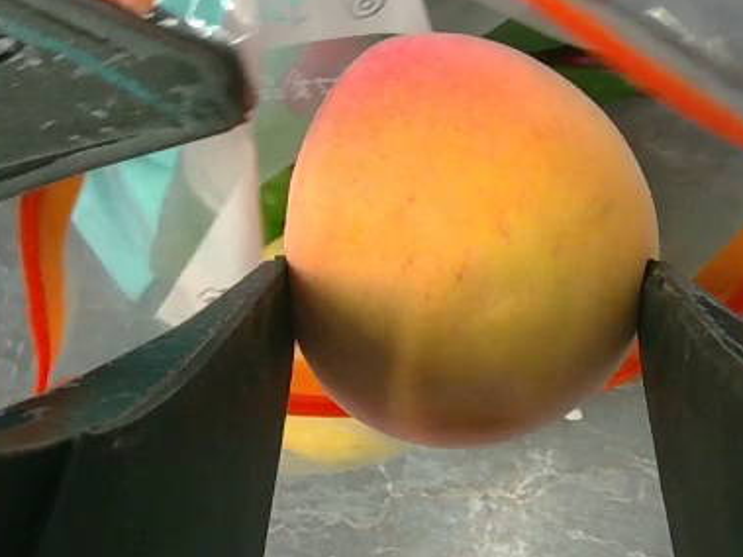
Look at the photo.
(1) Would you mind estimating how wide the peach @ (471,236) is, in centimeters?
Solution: 6.5 centimeters
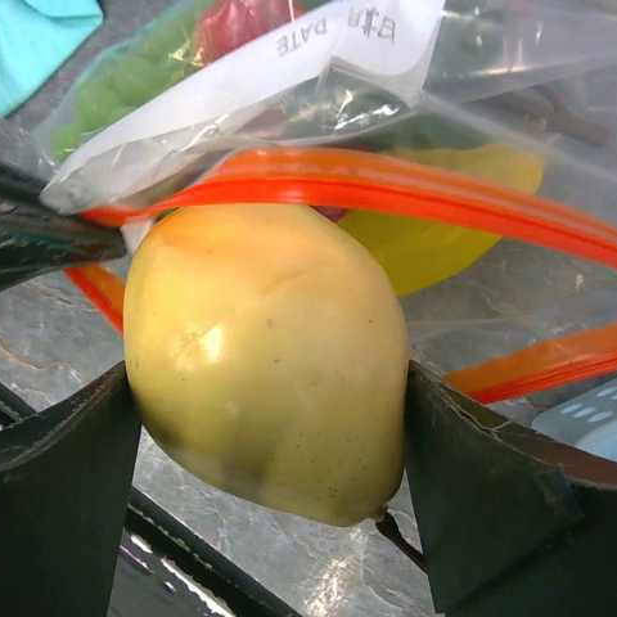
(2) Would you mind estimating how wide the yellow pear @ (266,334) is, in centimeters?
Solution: 6.5 centimeters
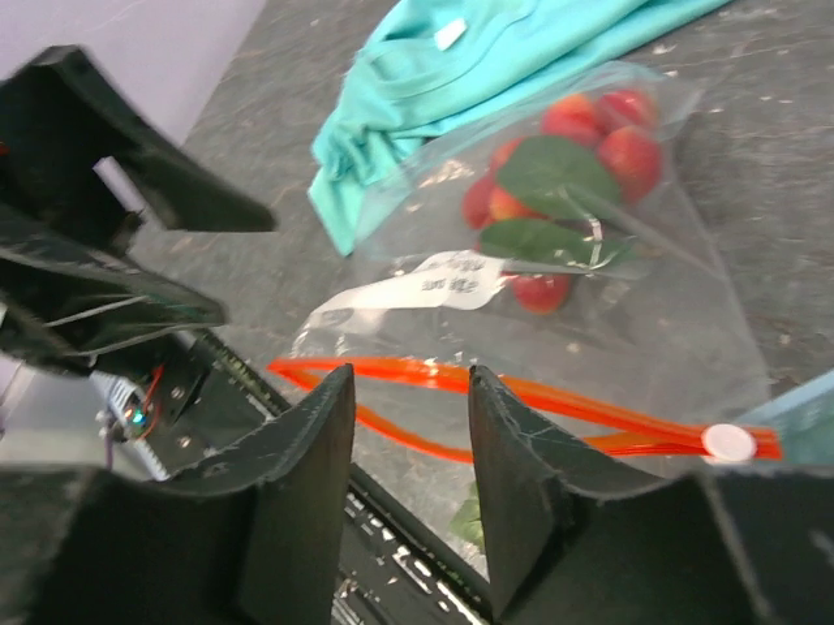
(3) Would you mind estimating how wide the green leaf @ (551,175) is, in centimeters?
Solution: 4.0 centimeters
